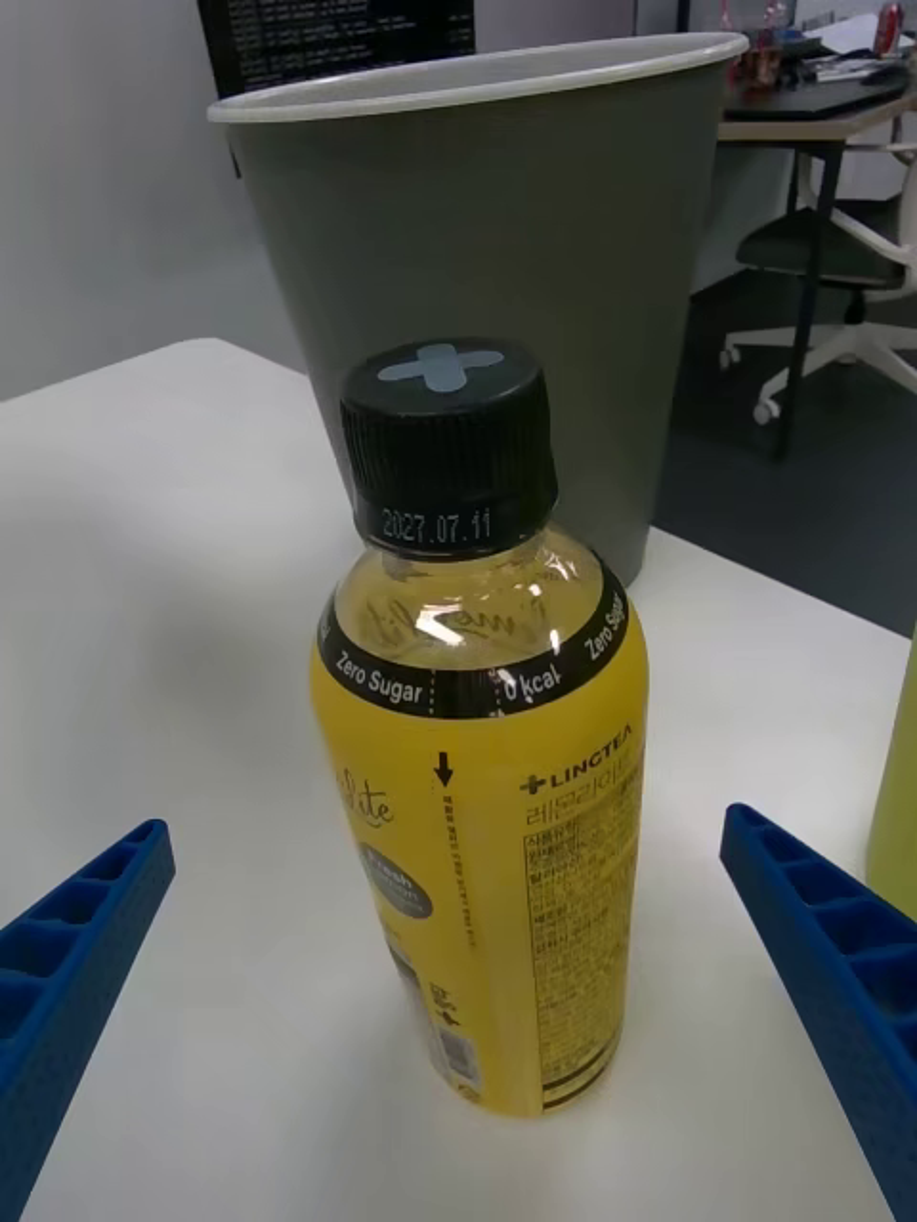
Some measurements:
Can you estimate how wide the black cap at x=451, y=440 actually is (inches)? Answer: 1.1 in
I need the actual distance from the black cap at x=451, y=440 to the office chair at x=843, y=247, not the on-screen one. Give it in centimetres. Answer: 211.2 cm
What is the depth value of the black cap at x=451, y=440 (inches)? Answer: 3.9 in
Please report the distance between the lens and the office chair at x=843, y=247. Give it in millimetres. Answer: 1779 mm
